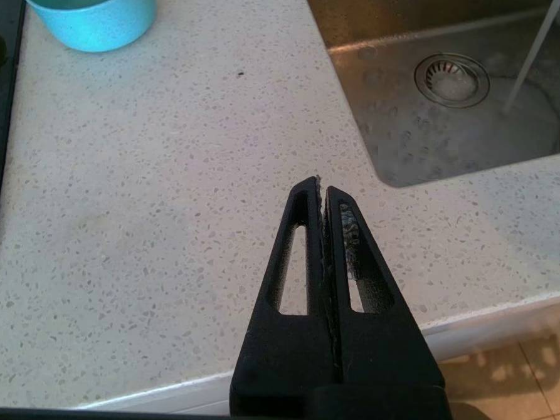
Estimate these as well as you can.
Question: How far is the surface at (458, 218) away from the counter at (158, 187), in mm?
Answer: 223

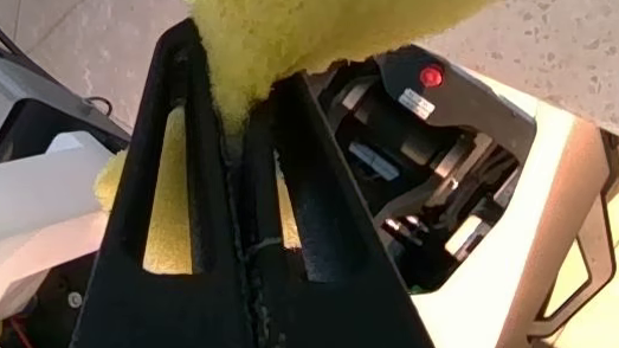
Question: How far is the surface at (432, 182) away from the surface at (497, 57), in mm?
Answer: 780

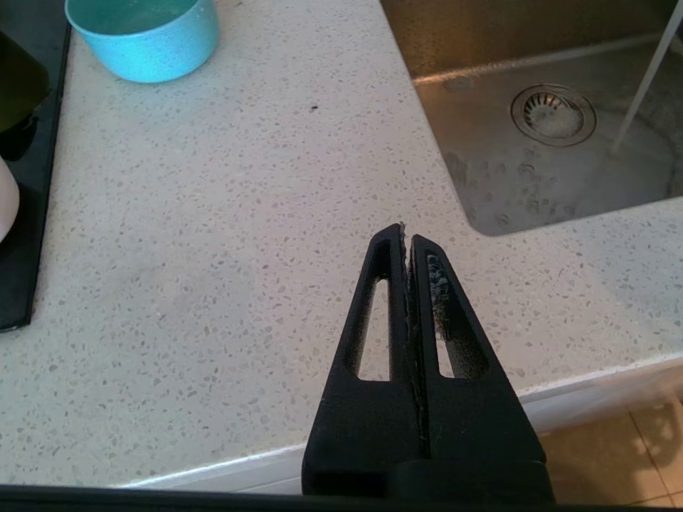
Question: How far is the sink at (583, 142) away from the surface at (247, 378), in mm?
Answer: 587

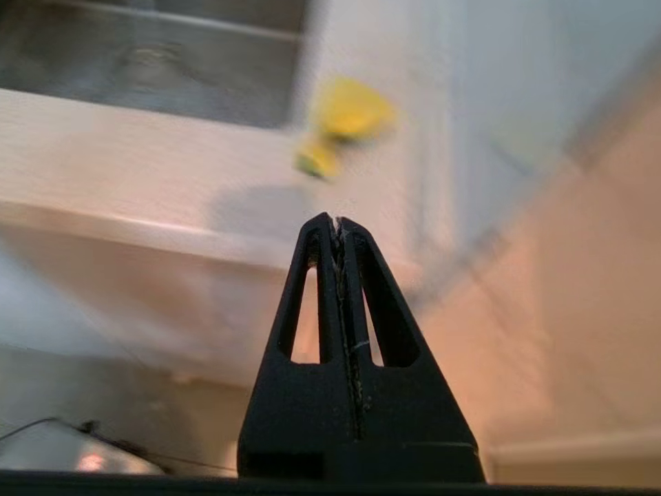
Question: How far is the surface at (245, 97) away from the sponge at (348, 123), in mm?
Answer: 394

